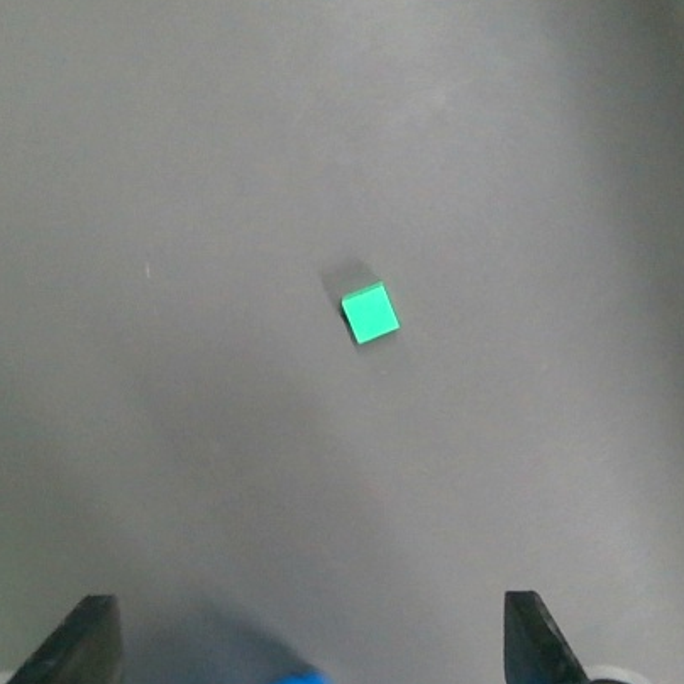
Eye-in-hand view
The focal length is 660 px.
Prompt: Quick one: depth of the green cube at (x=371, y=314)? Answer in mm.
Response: 537 mm

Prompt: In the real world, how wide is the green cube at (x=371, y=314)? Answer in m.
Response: 0.036 m

